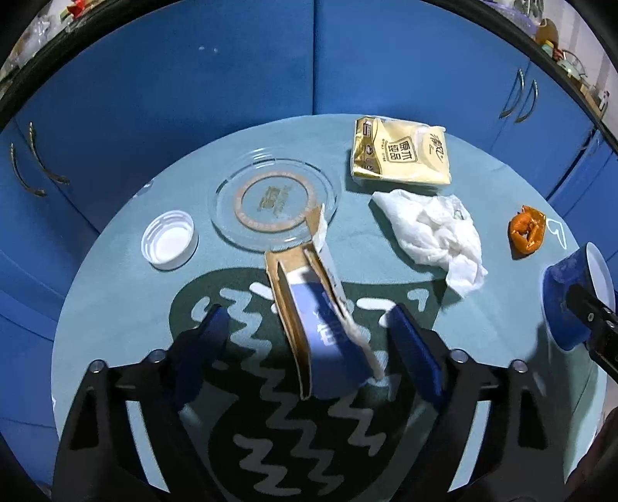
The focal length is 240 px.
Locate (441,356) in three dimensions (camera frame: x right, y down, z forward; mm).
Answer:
(48, 39, 70)

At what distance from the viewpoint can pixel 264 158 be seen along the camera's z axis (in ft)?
0.612

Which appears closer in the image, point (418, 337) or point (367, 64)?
point (418, 337)

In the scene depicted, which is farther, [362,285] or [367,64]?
[367,64]

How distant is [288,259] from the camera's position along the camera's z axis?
0.134 meters

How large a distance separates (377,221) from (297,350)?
94 mm

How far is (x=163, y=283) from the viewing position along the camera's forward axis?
12.7 centimetres

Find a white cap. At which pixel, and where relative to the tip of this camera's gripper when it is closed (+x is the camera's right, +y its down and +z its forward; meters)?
[170, 239], offset (-0.089, -0.041, 0.006)

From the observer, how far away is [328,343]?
0.111 m

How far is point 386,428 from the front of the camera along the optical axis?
0.087 metres

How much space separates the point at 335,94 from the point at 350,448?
0.988ft

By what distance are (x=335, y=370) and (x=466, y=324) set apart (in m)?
0.082

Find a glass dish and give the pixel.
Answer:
(274, 205)

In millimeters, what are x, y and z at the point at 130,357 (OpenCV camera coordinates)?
(-105, 65, 101)

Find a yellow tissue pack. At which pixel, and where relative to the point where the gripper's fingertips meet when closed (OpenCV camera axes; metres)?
(402, 158), offset (0.067, -0.098, 0.021)

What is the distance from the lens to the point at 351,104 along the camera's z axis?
23.8cm

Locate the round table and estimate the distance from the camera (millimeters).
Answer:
(116, 309), 116 millimeters

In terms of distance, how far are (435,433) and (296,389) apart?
0.074m

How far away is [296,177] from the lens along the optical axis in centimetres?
17.2

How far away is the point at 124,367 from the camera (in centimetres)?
6.0

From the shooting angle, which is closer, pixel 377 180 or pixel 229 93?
pixel 377 180
